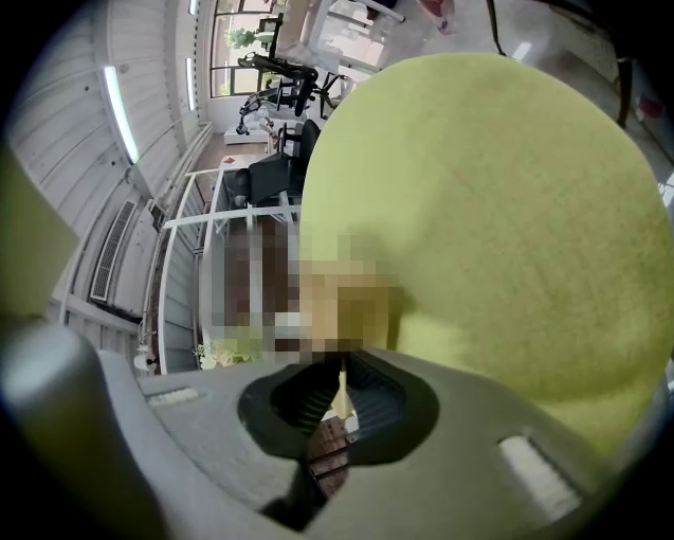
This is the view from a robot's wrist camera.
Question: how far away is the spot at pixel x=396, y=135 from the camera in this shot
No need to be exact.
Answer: Somewhere near 10 cm.

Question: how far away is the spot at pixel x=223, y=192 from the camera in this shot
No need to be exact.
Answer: Somewhere near 201 cm.

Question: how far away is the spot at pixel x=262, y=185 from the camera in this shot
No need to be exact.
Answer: Somewhere near 142 cm.

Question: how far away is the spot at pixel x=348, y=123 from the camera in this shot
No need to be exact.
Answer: Somewhere near 15 cm.

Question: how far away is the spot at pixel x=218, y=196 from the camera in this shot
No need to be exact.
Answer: Somewhere near 173 cm.

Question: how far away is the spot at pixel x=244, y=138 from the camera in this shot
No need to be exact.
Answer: Somewhere near 339 cm.

